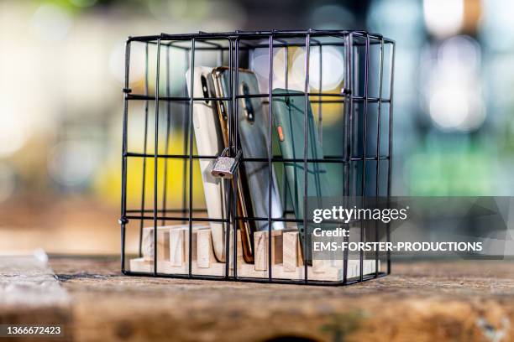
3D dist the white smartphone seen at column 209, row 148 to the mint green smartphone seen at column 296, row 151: 2.6 inches
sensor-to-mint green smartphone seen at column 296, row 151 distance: 42.2 inches
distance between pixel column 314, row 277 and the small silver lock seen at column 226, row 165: 4.2 inches
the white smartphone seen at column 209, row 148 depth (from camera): 42.1 inches
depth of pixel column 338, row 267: 40.8 inches
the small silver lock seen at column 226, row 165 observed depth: 40.9 inches
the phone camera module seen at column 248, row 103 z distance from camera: 43.0 inches
